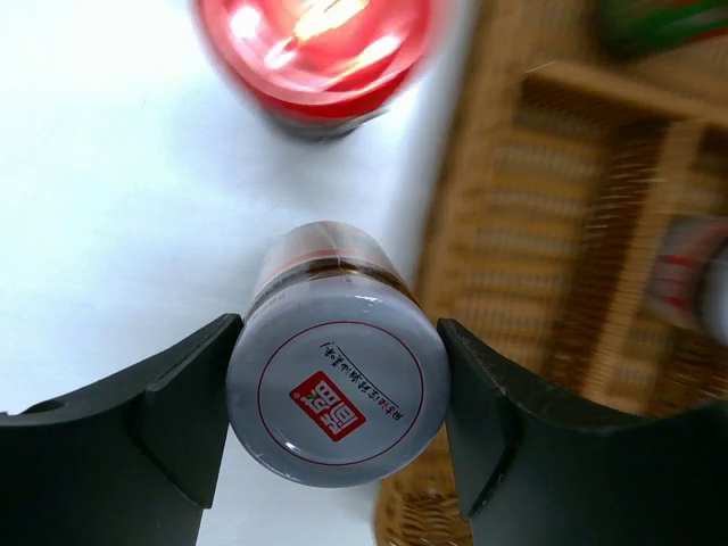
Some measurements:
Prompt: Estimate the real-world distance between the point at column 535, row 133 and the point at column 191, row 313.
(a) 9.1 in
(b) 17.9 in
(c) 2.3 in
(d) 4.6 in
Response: a

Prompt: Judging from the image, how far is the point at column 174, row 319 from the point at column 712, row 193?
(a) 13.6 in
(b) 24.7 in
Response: a

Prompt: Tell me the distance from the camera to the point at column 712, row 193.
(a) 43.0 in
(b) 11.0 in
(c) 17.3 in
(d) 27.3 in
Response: b

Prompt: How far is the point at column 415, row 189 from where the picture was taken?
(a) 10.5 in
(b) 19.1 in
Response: a

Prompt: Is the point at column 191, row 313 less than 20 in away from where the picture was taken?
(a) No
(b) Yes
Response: b

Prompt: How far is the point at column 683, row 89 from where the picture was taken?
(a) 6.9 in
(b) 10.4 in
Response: b

